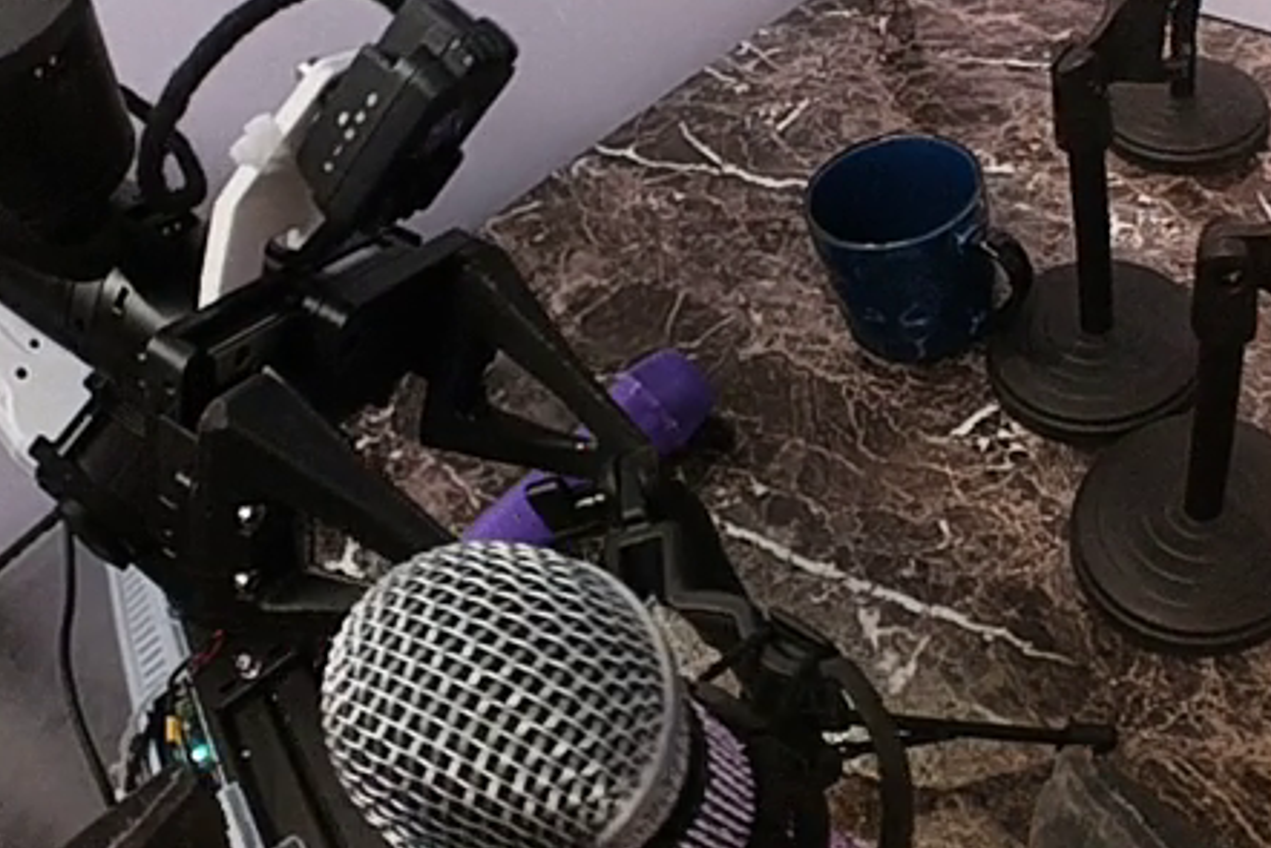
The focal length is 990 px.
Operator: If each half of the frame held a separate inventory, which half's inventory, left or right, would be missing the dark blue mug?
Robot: Left
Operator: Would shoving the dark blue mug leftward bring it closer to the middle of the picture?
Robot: Yes
